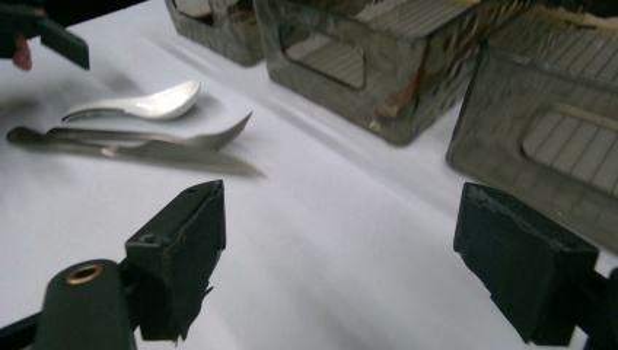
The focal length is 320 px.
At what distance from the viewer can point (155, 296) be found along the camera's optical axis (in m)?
0.064

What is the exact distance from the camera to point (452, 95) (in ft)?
0.743

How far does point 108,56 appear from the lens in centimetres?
36.5

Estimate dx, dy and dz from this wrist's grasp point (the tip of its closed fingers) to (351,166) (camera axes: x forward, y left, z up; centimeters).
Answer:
(9.6, -1.9, 1.2)

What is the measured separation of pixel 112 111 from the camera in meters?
0.269

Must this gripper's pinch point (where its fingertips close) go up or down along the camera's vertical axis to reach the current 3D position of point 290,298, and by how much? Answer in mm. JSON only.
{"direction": "down", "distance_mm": 54}

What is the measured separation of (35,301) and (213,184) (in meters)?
0.156

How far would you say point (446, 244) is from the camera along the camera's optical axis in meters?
0.165

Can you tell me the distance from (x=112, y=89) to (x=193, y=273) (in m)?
0.309

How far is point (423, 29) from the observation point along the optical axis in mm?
326

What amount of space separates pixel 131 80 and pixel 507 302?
0.356m

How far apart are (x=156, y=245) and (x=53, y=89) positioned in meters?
0.363

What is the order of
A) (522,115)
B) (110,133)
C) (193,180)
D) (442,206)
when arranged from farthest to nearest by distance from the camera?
(110,133), (193,180), (442,206), (522,115)

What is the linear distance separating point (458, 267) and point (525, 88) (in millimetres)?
89

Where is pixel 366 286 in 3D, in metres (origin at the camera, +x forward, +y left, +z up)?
(0.155, -0.028, -0.055)

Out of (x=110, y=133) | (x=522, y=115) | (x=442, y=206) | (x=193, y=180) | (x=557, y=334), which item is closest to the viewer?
(x=557, y=334)

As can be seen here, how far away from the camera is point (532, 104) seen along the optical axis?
0.459ft

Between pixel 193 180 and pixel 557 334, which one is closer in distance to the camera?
pixel 557 334

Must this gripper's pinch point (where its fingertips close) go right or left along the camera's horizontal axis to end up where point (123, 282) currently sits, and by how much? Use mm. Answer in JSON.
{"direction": "left", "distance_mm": 44}

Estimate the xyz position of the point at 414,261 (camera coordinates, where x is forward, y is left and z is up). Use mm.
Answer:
(161, -54, -44)

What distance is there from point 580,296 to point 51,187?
11.38 inches

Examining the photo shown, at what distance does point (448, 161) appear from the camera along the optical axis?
19.7 centimetres

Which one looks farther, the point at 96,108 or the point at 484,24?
the point at 96,108

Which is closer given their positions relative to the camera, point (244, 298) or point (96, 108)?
point (244, 298)

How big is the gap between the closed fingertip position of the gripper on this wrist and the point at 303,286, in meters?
0.068

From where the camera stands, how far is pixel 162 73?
1.057 feet

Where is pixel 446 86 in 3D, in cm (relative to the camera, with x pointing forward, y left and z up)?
(21.1, -9.2, 5.9)
